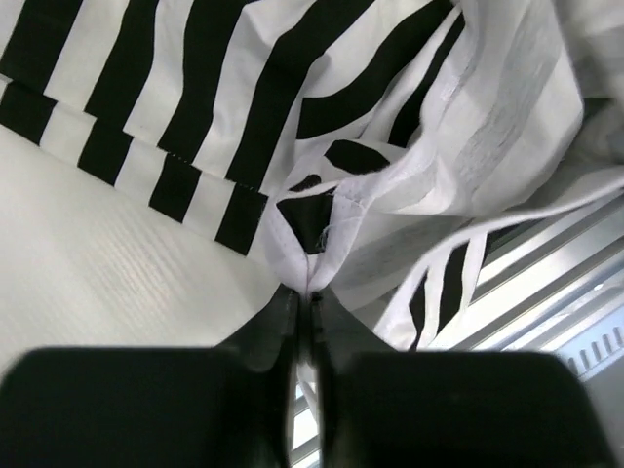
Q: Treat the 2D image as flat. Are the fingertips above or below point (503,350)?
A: The fingertips appear above point (503,350) in the 2D image.
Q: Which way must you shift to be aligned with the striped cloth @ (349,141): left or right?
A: The striped cloth @ (349,141)? right.
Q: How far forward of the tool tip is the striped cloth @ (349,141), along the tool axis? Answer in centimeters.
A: The striped cloth @ (349,141): 6.5 cm.
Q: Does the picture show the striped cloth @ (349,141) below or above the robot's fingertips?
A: In the picture, the striped cloth @ (349,141) is above the robot's fingertips.
